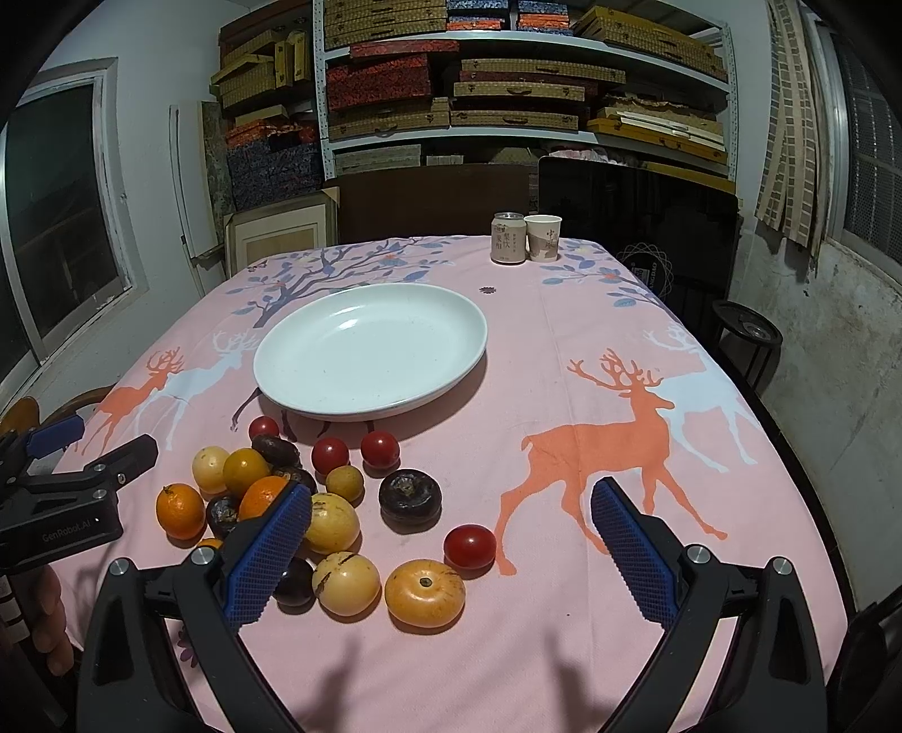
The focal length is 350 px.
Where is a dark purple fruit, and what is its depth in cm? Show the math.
Position in the image: (409, 492)
Edge pixels: (379, 496), (441, 496)
Apparent span = 441 − 379 = 62 px
Physical span ≈ 4.2 cm
Depth = focal length × physical span ÷ apparent span = 350 × 4.2 ÷ 62 = 23.7 cm
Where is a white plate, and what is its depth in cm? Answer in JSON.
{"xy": [367, 352], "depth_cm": 38.4}
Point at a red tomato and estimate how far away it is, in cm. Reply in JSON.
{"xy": [471, 546], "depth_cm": 18.7}
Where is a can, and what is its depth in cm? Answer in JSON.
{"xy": [508, 225], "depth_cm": 56.8}
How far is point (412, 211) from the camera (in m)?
1.363
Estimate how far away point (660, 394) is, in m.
0.309
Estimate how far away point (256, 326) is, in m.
0.469
